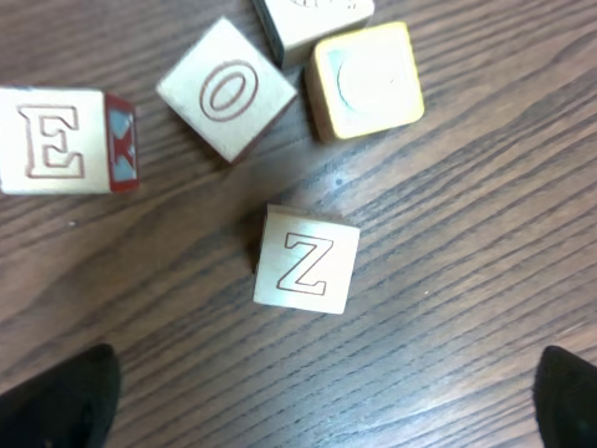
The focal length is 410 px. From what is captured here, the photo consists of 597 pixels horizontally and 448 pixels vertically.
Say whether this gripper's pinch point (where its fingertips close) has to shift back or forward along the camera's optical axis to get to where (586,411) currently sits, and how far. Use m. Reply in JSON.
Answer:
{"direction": "back", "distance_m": 0.027}

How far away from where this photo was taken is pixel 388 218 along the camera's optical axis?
0.525 ft

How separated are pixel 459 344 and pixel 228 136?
0.129 m

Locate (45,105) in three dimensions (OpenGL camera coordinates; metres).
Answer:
(-0.071, 0.033, -0.117)

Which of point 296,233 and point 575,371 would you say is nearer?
point 575,371

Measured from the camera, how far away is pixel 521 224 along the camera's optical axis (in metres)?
0.165

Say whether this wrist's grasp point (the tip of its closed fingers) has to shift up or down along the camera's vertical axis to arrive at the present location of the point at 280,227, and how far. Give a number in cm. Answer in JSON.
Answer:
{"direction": "up", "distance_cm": 3.3}

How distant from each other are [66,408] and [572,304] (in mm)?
191

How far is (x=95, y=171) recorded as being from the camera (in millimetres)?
120

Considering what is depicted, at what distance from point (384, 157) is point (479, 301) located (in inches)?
2.94

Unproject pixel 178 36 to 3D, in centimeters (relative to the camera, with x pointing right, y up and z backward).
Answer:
(-4.2, 6.6, -14.4)

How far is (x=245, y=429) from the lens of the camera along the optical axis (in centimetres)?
16.9

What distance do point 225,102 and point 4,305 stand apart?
115 mm

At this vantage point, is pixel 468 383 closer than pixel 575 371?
No

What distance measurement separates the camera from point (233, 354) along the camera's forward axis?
0.164 meters

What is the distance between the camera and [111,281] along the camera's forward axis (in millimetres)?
156

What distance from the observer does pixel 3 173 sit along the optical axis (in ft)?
0.388

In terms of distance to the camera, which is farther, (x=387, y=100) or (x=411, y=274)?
(x=411, y=274)

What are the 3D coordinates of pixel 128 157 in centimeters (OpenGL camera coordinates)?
(-5.7, 2.3, -14.0)

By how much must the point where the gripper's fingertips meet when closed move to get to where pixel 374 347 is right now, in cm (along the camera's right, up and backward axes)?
(2.8, -1.8, -7.3)

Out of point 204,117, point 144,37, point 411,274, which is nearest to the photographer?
point 204,117

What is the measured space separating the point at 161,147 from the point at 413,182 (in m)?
0.097

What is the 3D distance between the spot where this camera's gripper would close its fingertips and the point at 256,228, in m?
0.072

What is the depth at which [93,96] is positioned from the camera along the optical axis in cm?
11.8

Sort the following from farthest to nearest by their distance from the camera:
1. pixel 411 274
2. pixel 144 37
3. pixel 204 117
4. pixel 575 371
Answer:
pixel 411 274 → pixel 144 37 → pixel 204 117 → pixel 575 371

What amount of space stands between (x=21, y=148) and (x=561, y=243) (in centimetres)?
20.0

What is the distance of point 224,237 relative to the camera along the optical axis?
0.156 meters
